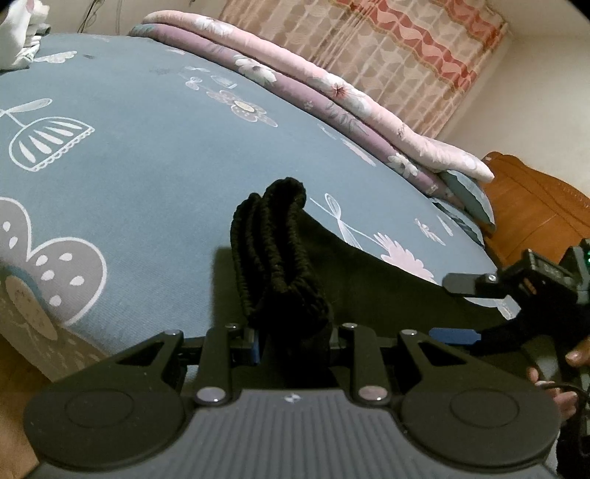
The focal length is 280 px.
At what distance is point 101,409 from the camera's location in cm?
4.6

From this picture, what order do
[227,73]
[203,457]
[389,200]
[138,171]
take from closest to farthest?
[203,457]
[138,171]
[389,200]
[227,73]

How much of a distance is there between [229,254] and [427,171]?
1251 millimetres

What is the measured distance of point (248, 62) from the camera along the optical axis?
0.945 meters

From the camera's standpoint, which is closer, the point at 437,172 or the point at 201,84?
the point at 201,84

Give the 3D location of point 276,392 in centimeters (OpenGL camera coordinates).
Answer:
(-0.4, -3.5, -6.1)

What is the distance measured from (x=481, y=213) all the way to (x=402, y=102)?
5.178 ft

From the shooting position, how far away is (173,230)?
0.195m

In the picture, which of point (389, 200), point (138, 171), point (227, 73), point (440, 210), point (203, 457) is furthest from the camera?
point (440, 210)

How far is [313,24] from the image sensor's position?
1847 millimetres

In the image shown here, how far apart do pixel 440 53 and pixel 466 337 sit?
9.220 ft

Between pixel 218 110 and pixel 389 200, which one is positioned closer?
pixel 218 110

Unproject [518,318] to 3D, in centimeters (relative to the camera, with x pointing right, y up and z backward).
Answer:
(22.3, -6.8, -19.4)

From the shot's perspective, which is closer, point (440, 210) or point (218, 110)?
point (218, 110)

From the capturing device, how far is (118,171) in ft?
0.665

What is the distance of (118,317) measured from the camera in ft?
0.421

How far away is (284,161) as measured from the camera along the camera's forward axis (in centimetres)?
41.9

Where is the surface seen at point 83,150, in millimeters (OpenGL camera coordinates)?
(-197, 94, -191)

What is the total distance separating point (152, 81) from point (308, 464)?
1.895 ft

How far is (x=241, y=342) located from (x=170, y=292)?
0.082 meters

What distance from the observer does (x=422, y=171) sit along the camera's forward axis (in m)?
1.159

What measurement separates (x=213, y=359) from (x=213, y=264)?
0.413 feet

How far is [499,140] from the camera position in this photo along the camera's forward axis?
5.291 ft
